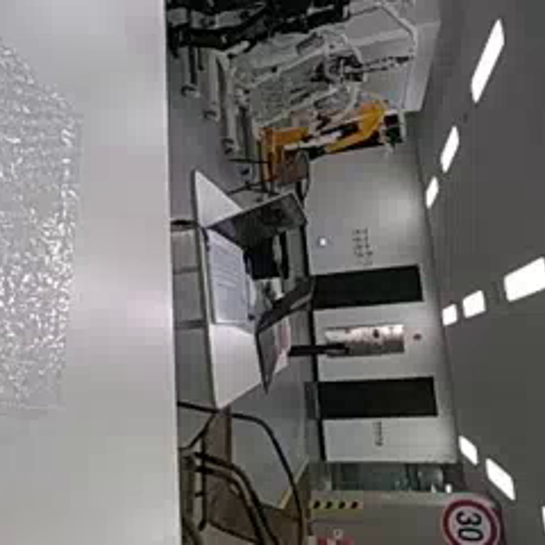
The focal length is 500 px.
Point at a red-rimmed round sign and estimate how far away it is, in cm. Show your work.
Location: (468, 518)
Edge pixels: (443, 521), (498, 521)
Span in pixels = 498 - 443 = 55 px
Actual span ≈ 42.8 cm
Distance = focal length · actual span / span in pixels = 500 · 42.8 / 55 = 389.1 cm
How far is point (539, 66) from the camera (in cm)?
386.4
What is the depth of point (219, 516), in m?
1.91
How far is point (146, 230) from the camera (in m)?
0.61
